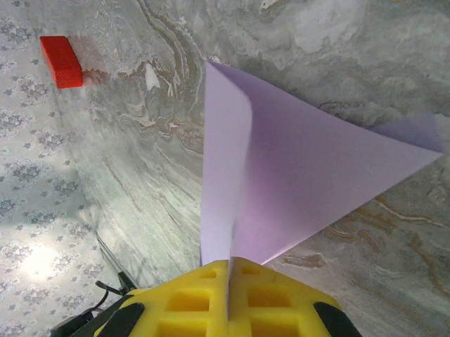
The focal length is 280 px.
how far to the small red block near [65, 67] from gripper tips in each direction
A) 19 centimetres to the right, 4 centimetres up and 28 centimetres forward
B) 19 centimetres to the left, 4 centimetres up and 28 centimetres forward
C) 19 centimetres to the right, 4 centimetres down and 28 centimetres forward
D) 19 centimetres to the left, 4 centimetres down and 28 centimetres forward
B
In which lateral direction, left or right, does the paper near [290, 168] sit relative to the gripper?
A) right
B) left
A
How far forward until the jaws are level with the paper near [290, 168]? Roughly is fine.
3 centimetres
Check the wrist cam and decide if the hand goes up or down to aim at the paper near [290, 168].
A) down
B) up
B
